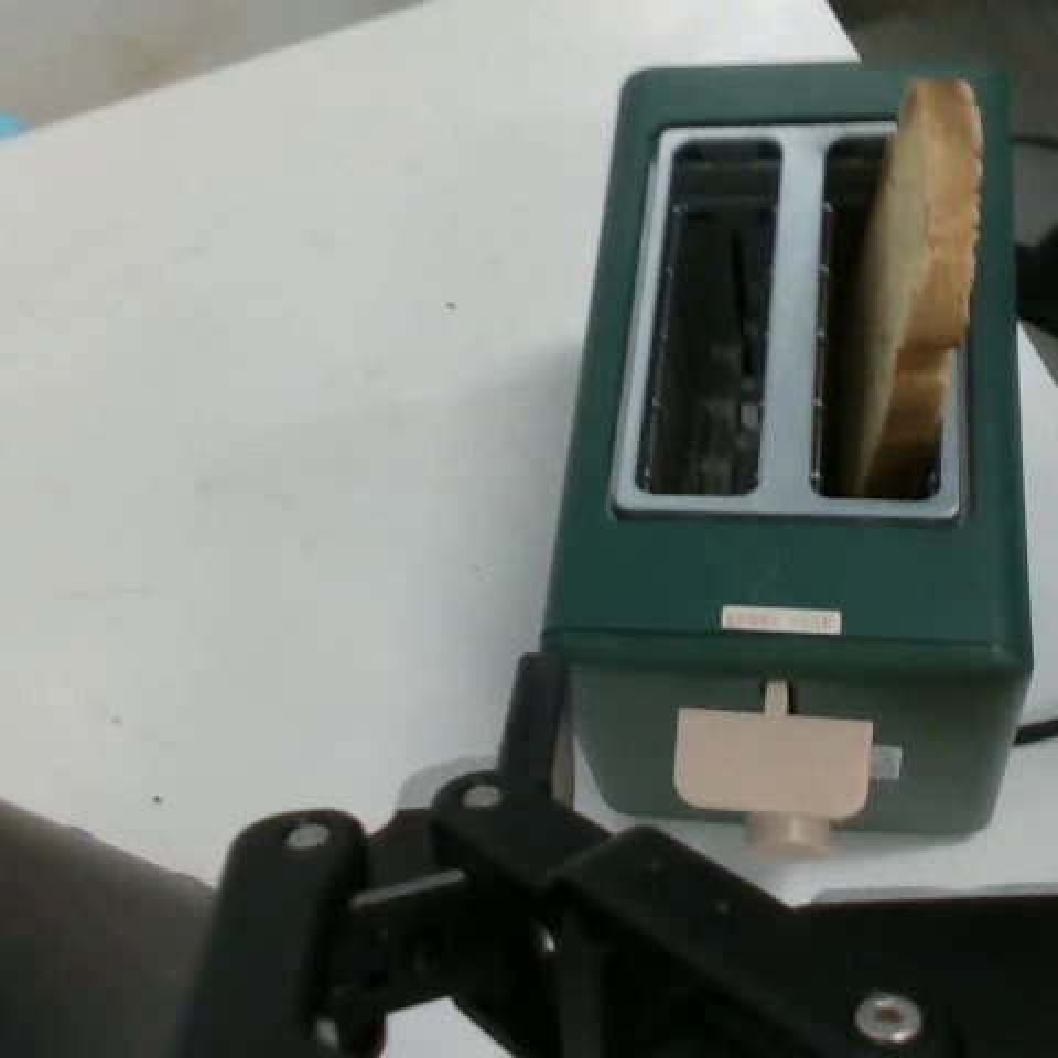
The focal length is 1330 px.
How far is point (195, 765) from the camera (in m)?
0.515
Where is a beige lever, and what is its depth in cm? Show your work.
Position in the image: (772, 763)
Edge pixels: (675, 741), (872, 760)
Apparent size = sqrt((872 - 675)^2 + (760 - 741)^2) = 198 px
True size ≈ 5.0 cm
Depth = focal length * true size / apparent size = 1330 * 5.0 / 198 = 33.6 cm
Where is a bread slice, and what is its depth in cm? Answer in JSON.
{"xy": [915, 274], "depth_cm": 34.2}
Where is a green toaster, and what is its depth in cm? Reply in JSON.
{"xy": [790, 686], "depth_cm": 34.7}
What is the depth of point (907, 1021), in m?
0.093
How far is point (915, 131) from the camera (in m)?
0.364
